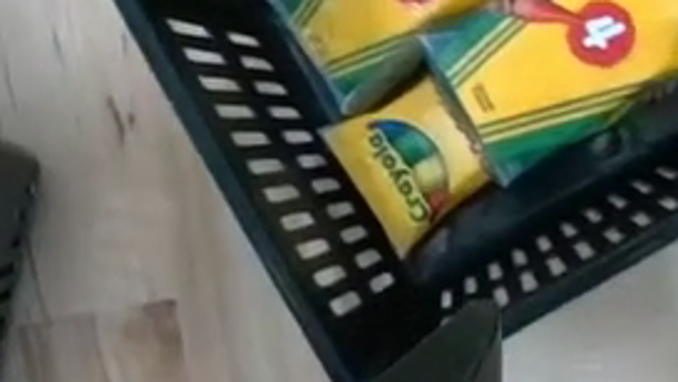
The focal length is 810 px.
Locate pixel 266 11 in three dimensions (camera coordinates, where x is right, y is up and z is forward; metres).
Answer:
(-0.017, 0.045, 0.214)

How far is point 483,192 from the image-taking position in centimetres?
20.4

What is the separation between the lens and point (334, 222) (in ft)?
0.630

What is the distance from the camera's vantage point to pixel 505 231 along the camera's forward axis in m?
0.204

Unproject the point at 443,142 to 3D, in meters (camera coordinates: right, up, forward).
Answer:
(0.025, 0.011, 0.189)

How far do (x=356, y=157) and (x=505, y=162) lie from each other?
39 millimetres

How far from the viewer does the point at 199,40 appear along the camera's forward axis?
0.186 meters

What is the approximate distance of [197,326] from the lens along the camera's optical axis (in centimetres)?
22.8

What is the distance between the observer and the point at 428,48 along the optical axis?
0.177 meters

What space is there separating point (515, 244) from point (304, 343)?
6.3 centimetres

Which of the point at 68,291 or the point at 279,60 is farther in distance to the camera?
the point at 68,291

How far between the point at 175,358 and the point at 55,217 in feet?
0.162

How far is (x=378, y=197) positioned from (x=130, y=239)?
7.5cm

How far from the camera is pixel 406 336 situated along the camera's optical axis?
185mm

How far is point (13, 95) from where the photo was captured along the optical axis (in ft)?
0.787

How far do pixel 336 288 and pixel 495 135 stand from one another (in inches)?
1.88

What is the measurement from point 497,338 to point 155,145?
0.157 metres

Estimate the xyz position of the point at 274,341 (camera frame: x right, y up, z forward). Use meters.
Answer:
(-0.016, -0.040, 0.223)

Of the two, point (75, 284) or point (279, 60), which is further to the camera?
point (75, 284)

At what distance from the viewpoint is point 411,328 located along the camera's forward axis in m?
0.188
